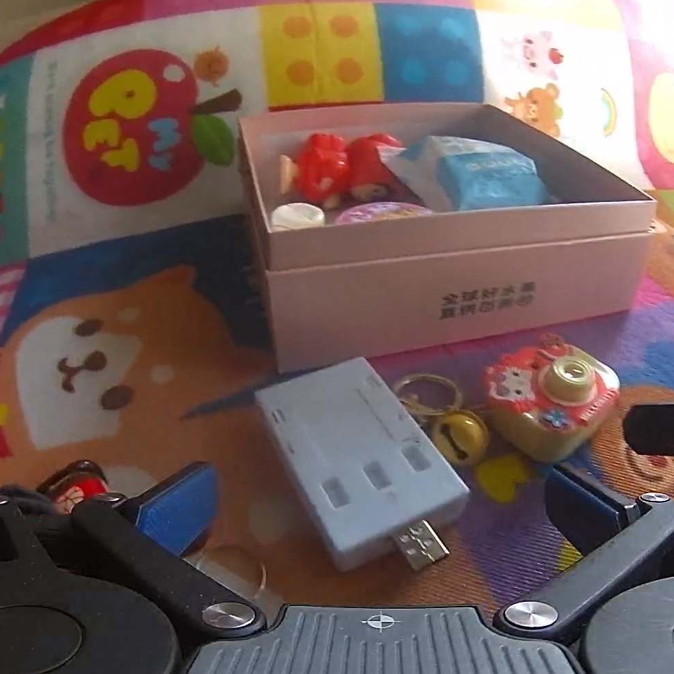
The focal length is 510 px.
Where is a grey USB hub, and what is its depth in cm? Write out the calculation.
Pixel: (361, 462)
Opposite edges: (302, 499), (427, 436)
Size in pixels = √((427 − 302)² + (499 − 436)²) = 140 px
Actual size ≈ 4.8 cm
Distance = focal length × actual size / size in pixels = 510 × 4.8 / 140 = 17.5 cm
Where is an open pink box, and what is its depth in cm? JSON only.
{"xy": [446, 294], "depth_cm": 22.4}
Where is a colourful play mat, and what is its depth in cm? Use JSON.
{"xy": [103, 315], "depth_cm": 26.2}
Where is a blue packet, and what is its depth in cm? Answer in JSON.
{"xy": [481, 177], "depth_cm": 27.5}
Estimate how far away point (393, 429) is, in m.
0.178
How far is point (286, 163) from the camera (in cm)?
32.8
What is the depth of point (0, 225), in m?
0.305
